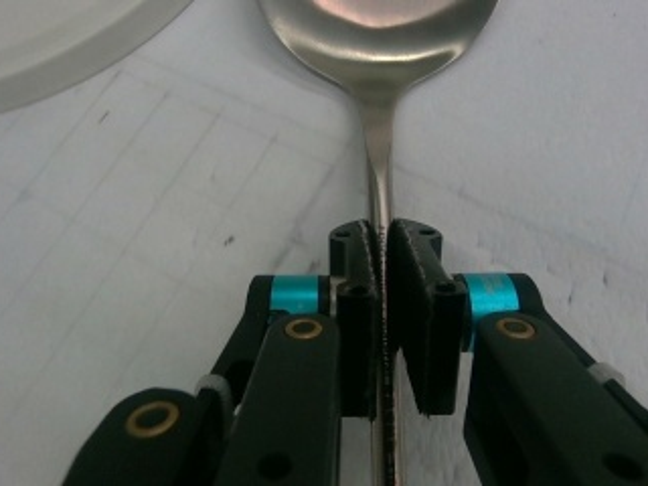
(1) Tell me how far it is between pixel x=314, y=377 and pixel x=440, y=454. In cm, please. Leave out the unit.
Solution: 6.0
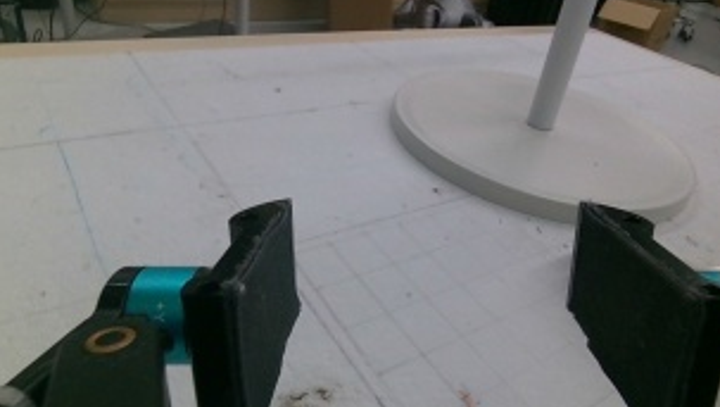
(2) Tell me how far it is between pixel x=455, y=10 and pixel x=447, y=160. In cm, please. Leave out the unit.
Solution: 255.3
